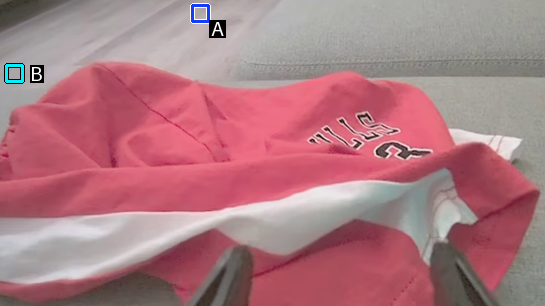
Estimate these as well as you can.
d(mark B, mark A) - 84 cm
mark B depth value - 186 cm
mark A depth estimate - 228 cm
